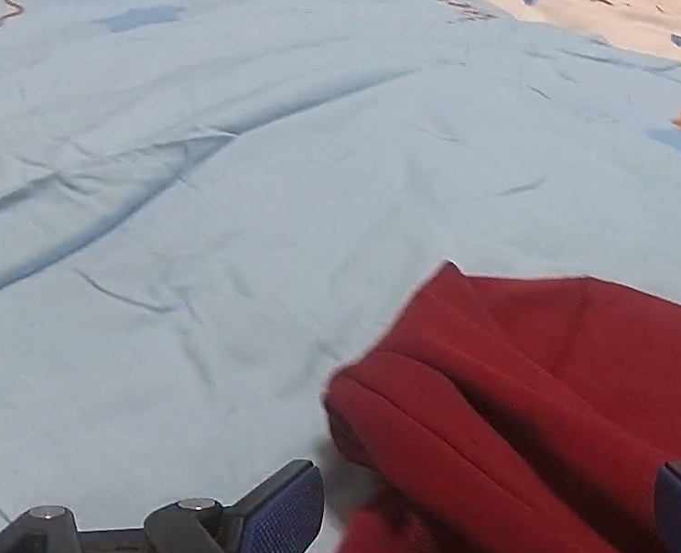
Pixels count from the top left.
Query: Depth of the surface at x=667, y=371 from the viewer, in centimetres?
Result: 31.2
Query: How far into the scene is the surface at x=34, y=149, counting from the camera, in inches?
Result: 17.4
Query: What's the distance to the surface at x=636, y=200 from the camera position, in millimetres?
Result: 465
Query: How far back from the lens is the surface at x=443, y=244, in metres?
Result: 0.408
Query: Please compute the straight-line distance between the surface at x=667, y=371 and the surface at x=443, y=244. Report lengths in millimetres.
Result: 153
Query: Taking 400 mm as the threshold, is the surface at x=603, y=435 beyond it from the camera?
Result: No
